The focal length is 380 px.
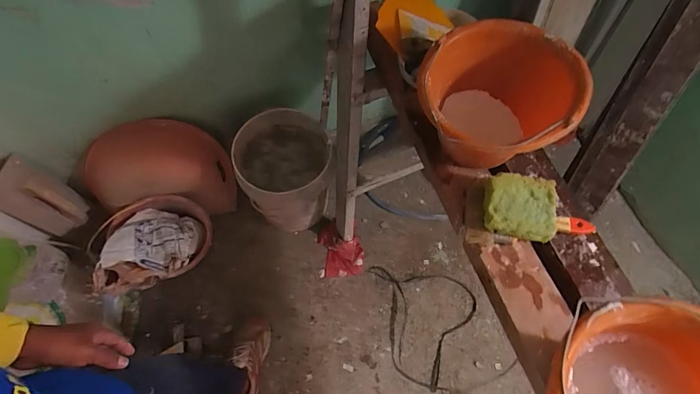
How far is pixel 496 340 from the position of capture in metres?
1.263

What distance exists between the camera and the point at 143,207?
1.241 m

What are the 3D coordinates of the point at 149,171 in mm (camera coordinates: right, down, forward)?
(-632, -81, 1182)

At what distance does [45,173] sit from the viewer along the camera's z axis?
1.151 m

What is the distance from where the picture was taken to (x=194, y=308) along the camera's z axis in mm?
1295

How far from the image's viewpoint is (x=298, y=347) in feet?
4.079

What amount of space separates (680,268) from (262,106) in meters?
1.662

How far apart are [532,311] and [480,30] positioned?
0.479 metres

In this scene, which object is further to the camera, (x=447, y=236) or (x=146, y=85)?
(x=447, y=236)

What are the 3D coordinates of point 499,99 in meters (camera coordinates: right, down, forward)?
(0.300, -0.197, 0.758)

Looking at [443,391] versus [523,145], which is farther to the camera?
[443,391]

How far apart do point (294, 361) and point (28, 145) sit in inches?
39.90

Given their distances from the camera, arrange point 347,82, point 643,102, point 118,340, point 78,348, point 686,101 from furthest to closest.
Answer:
1. point 686,101
2. point 643,102
3. point 347,82
4. point 118,340
5. point 78,348

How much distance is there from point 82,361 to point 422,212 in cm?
118.9

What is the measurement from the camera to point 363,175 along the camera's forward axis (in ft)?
3.793

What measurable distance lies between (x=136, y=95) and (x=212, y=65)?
245mm

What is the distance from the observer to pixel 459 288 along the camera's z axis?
1330mm

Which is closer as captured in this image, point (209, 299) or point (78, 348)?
point (78, 348)

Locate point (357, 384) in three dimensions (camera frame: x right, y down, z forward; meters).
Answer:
(0.025, 0.597, 1.193)

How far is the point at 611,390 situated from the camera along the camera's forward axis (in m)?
0.480

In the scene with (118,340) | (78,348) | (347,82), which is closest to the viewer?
(78,348)

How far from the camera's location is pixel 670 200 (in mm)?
1351

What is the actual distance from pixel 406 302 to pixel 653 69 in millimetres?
984
